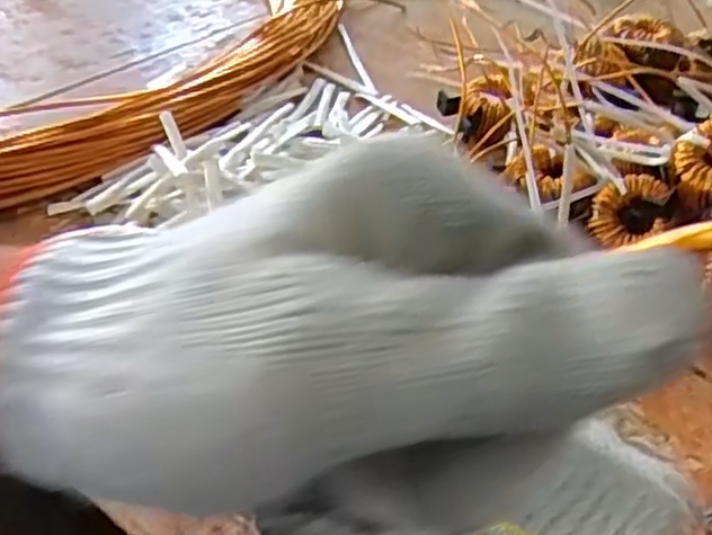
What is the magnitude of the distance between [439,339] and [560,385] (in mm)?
21

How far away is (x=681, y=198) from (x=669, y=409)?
0.16 metres

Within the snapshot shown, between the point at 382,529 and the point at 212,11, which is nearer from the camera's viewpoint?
the point at 382,529

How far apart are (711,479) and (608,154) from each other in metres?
0.28

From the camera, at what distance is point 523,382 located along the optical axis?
0.412 ft

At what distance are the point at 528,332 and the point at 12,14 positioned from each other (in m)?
0.99

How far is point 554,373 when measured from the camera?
124 mm

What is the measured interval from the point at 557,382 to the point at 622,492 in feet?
0.80

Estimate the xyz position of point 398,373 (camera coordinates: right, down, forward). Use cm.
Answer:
(0.7, 1.7, 12.6)

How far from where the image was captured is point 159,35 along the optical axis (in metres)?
0.94

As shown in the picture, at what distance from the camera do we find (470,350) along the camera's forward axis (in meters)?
0.13

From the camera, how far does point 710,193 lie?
0.56 meters

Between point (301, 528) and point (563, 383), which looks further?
point (301, 528)

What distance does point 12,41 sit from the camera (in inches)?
35.66

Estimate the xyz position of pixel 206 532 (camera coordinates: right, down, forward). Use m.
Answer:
(-0.084, 0.149, 0.442)

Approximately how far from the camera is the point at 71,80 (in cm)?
83.6

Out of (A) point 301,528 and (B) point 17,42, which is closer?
(A) point 301,528

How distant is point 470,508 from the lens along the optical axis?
0.551ft

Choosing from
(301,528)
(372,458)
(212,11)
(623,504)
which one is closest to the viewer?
(372,458)

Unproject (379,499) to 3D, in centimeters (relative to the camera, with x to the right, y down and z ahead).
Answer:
(0.5, 5.0, 16.7)

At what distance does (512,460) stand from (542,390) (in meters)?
0.02

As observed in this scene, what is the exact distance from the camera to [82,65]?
863 millimetres

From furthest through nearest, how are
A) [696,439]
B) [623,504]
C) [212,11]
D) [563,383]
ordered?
[212,11] → [696,439] → [623,504] → [563,383]
